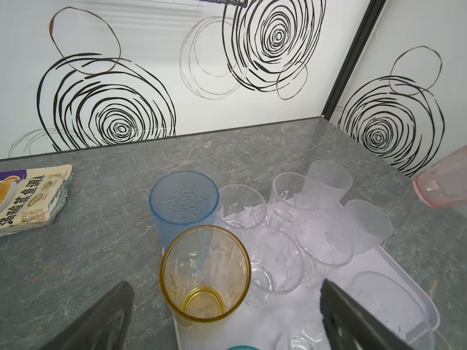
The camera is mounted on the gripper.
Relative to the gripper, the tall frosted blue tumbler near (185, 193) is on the left.
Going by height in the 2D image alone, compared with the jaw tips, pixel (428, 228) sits higher.
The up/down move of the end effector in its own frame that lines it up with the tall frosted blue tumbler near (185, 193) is 2.2 inches down.
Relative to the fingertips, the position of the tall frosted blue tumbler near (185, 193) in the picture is higher.
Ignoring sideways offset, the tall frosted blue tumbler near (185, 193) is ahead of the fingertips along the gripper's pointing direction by 6.8 inches.
